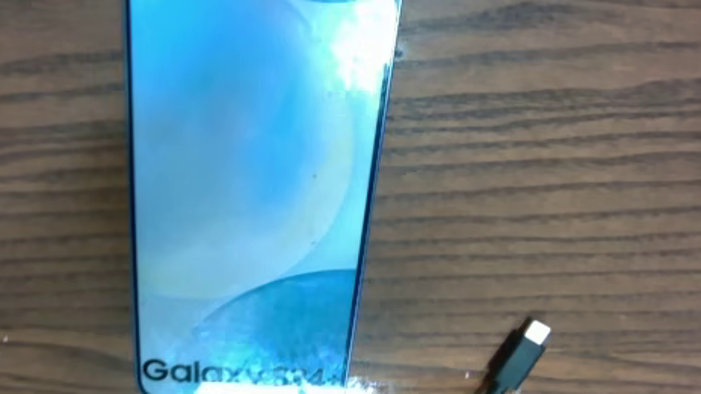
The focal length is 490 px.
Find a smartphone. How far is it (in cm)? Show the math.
Pixel: (259, 68)
Opposite edges: (132, 202), (370, 202)
Apparent size = 370 - 132 = 238 px
Physical size ~ 7.3 cm
Distance from the camera = focal length * physical size / apparent size = 490 * 7.3 / 238 = 15.0 cm
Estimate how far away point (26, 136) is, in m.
0.148
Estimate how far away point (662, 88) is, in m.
0.158
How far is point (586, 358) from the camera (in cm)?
19.5
